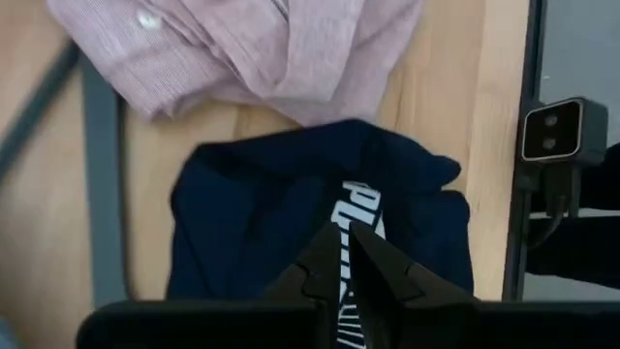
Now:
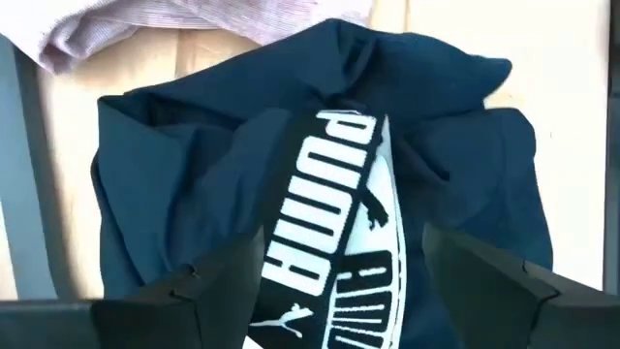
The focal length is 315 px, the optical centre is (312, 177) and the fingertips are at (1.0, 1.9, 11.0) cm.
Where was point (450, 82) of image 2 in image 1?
[424, 174]
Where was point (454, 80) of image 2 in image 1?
[426, 173]
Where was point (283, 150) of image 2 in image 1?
[322, 208]
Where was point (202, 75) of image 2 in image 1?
[261, 143]
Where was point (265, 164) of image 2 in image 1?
[310, 216]
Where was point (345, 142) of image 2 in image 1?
[362, 208]
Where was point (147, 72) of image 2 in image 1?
[211, 129]
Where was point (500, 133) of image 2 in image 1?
[449, 208]
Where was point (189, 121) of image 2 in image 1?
[248, 174]
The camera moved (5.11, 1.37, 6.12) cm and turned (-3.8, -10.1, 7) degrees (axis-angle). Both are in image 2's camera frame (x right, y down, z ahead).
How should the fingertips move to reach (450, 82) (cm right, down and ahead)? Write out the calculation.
Match in image 1: (424, 174)
Lens distortion: small
Corrected for the turn = (424, 174) rotated by (3.8, 10.1, -7) degrees = (489, 133)
Shift in y = 133 − 82 = 51 px
Pixels from centre = 133 − 177 = -44 px
Depth = (focal length × move down − pixels from centre × move ahead) / shift = (315 × 1.37 − (-44) × 6.12) / 51 = (431.55 − (-269.28)) / 51 = 700.83 / 51 = 13.7 cm
Right of the camera = (x − centre x) × depth / focal length = (450 − 312) × 13.7 / 315 = 6.0 cm
Down from the camera = (y − centre y) × depth / focal length = (82 − 177) × 13.7 / 315 = -4.1 cm
Offset = (right, down, depth) − fingertips = (6.0, -4.1, 13.7) − (1.0, 1.9, 11.0) = (5.0, -6.0, 2.7) cm
Between the fingers? no
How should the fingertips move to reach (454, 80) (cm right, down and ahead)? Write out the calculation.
Match in image 1: (426, 173)
Lens distortion: small
Corrected for the turn = (426, 173) rotated by (3.8, 10.1, -7) degrees = (492, 132)
Shift in y = 132 − 80 = 52 px
Pixels from centre = 132 − 177 = -45 px
Depth = (focal length × move down − pixels from centre × move ahead) / shift = (315 × 1.37 − (-45) × 6.12) / 52 = (431.55 − (-275.4)) / 52 = 706.95 / 52 = 13.6 cm
Right of the camera = (x − centre x) × depth / focal length = (454 − 312) × 13.6 / 315 = 6.1 cm
Down from the camera = (y − centre y) × depth / focal length = (80 − 177) × 13.6 / 315 = -4.2 cm
Offset = (right, down, depth) − fingertips = (6.1, -4.2, 13.6) − (1.0, 1.9, 11.0) = (5.1, -6.1, 2.6) cm
Between the fingers? no
